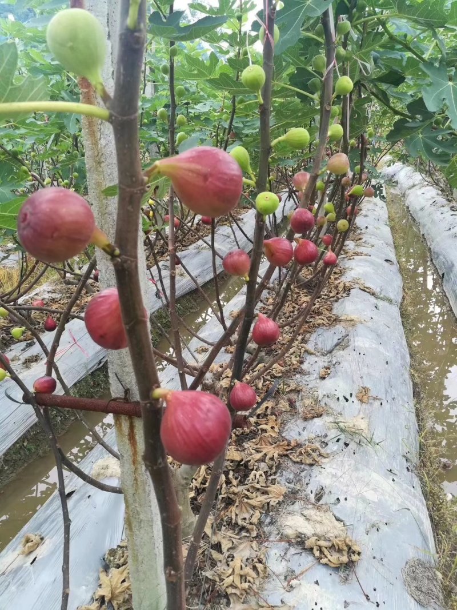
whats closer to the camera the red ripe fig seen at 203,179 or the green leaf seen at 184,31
Going with the red ripe fig.
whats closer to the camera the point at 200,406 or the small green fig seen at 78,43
Going with the small green fig seen at 78,43.
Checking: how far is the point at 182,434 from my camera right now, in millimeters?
370 mm from the camera.
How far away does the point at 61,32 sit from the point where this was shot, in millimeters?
The depth is 321 mm.
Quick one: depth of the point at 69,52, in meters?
Depth: 0.326 m.
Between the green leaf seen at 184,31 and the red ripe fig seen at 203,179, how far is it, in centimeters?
Best guess: 52.1 cm.
